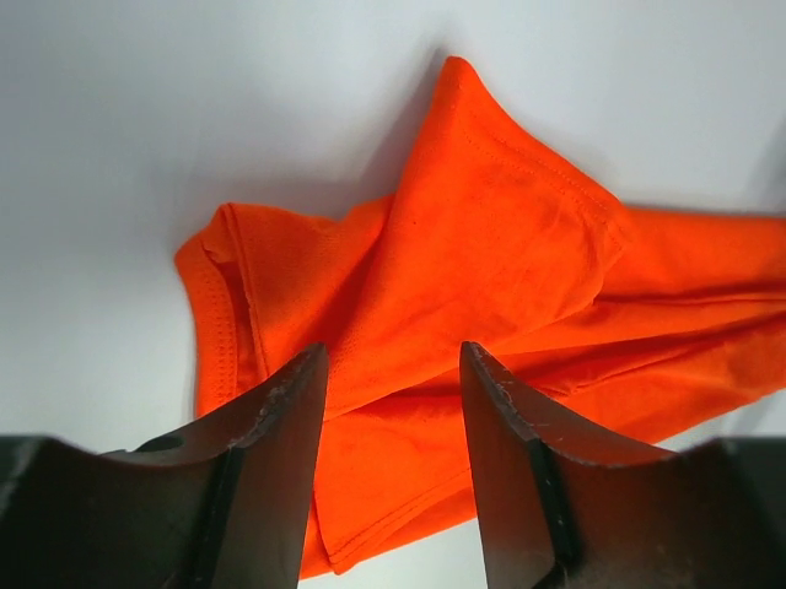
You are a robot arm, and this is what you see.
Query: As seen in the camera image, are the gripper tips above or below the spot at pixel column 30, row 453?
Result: In the camera image, the gripper tips are above the spot at pixel column 30, row 453.
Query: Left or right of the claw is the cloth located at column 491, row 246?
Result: For the cloth located at column 491, row 246, it's right.
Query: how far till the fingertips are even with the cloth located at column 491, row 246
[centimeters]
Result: Something like 8 cm.
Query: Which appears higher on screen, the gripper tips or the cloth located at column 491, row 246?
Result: The cloth located at column 491, row 246 is higher in the frame.
